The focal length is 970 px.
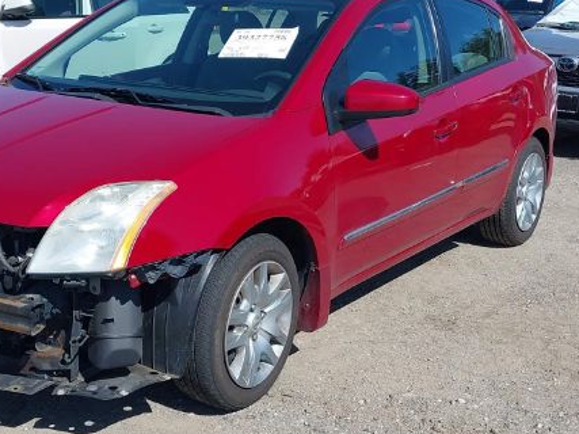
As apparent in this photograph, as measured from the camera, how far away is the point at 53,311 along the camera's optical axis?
11.1ft

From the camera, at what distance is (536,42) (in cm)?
1033

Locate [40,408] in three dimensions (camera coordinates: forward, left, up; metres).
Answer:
(3.94, 1.03, -0.80)

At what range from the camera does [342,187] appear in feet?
14.4

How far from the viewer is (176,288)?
11.9ft

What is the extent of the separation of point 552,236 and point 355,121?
3151 mm

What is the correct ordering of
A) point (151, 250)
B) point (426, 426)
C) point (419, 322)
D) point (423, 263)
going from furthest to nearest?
point (423, 263) → point (419, 322) → point (426, 426) → point (151, 250)

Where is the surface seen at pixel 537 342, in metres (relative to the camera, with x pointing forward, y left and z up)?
(5.11, -1.25, -0.64)

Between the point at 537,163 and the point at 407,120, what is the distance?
7.00ft

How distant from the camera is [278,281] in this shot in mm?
4078

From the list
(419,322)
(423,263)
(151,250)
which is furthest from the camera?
(423,263)

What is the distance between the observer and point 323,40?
448 cm

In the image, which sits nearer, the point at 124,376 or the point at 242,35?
the point at 124,376

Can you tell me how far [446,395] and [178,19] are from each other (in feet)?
7.54

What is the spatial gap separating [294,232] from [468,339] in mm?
1363

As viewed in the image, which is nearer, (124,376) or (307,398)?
(124,376)

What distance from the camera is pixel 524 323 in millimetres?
5363

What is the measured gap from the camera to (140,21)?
5.17m

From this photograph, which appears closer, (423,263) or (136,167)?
(136,167)

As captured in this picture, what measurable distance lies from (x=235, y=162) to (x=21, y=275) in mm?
952

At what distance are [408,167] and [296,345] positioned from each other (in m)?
1.04

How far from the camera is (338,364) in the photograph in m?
4.65

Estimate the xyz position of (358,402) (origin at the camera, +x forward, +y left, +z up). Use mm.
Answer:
(4265, -295, -801)
